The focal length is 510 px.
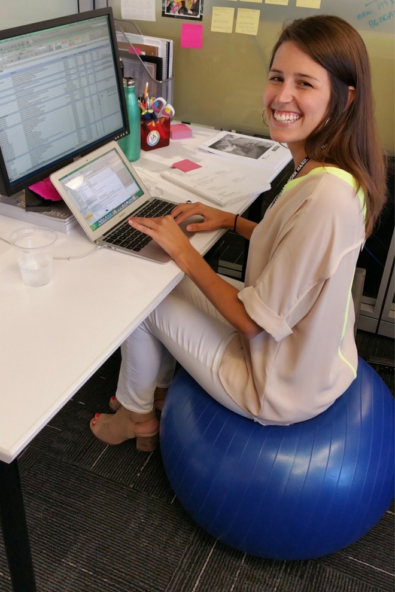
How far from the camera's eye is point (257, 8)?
1933mm

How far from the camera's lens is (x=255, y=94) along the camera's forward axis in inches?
82.0

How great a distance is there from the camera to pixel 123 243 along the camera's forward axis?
4.07 feet

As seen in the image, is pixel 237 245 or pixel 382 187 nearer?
pixel 382 187

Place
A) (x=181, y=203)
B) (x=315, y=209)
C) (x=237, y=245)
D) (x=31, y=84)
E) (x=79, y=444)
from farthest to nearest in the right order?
1. (x=237, y=245)
2. (x=79, y=444)
3. (x=181, y=203)
4. (x=31, y=84)
5. (x=315, y=209)

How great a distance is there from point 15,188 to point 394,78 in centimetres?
145

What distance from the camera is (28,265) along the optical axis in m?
1.09

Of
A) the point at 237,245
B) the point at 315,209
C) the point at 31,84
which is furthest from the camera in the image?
the point at 237,245

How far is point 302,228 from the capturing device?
96 centimetres

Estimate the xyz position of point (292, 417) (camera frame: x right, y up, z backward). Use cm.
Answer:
(22, -29, -119)

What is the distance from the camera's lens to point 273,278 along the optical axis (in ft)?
3.29

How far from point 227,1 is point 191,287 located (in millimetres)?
1221

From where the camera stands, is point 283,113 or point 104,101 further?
point 104,101

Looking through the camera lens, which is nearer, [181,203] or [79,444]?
[181,203]

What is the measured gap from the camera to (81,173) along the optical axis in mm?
1263

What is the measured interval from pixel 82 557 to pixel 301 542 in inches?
23.1

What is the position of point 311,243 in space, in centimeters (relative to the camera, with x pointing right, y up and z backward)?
(21, 10, -95)

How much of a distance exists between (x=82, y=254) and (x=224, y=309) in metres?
0.37

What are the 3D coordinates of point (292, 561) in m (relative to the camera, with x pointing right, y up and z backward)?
(0.26, -0.72, -1.38)

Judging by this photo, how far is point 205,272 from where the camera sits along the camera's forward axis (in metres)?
1.17

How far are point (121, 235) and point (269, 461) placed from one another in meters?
0.65

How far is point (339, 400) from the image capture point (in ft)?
4.22

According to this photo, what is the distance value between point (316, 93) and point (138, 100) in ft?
3.10
